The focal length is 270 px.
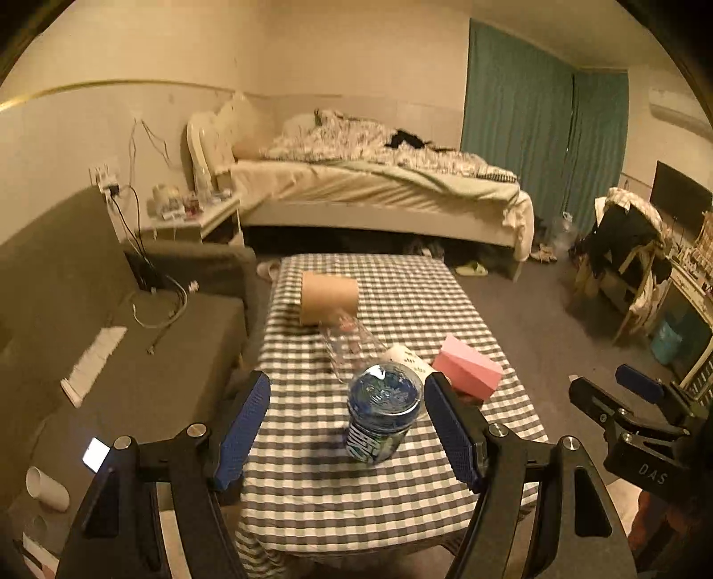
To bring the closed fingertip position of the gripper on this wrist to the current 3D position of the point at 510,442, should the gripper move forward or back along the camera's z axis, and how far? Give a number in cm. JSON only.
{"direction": "back", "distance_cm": 6.5}

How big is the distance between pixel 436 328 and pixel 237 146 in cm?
176.8

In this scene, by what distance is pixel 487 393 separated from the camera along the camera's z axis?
32.0 cm

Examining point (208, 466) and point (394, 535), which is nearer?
point (208, 466)

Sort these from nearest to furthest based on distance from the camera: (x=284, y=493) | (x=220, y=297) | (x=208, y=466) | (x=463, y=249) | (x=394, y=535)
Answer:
(x=208, y=466) < (x=394, y=535) < (x=284, y=493) < (x=220, y=297) < (x=463, y=249)

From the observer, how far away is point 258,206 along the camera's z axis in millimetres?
1441

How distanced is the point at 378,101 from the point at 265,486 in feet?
9.969

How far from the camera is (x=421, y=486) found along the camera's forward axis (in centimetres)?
24.7

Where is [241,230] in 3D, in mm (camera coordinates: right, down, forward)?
(-622, -446, 1504)

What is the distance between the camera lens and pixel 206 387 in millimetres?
589

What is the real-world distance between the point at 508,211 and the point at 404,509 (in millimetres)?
1665

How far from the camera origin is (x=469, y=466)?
65mm

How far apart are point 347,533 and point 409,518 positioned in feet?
0.217

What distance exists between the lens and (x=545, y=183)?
2.554m

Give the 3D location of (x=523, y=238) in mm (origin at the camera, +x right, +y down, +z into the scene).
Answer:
(1119, -421, 1431)

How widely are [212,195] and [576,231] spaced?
303.0 centimetres

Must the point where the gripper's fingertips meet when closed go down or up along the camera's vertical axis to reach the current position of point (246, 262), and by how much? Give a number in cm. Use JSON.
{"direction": "up", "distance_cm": 16.8}

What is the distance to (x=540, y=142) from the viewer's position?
2267mm

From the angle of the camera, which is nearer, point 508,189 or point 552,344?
point 552,344

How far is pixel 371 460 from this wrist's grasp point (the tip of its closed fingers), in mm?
188

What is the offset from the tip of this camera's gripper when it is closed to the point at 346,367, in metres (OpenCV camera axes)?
(0.000, 0.054, 0.255)

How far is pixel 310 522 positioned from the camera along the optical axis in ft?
0.689

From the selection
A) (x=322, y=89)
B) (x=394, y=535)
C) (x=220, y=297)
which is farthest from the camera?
(x=322, y=89)

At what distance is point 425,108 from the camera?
2222mm

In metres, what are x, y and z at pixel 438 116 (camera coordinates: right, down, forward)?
(0.968, -1.987, 2.268)

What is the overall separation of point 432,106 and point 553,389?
276.1 centimetres

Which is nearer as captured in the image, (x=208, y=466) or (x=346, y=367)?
(x=208, y=466)
